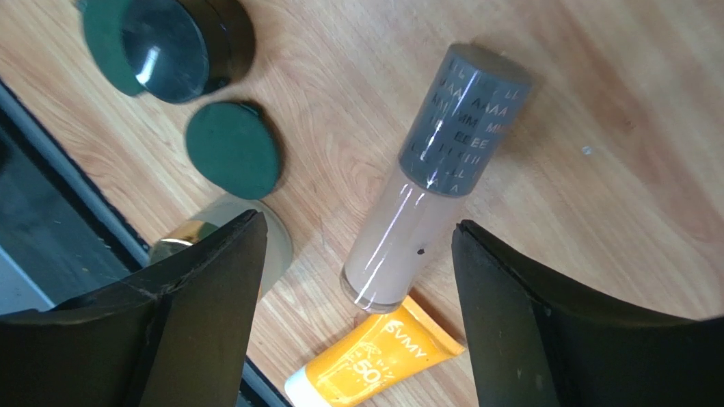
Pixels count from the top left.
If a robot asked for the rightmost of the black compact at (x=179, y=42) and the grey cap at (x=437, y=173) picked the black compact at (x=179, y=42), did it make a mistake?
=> yes
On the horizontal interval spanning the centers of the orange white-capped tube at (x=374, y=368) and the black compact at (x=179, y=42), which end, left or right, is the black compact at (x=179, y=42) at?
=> left
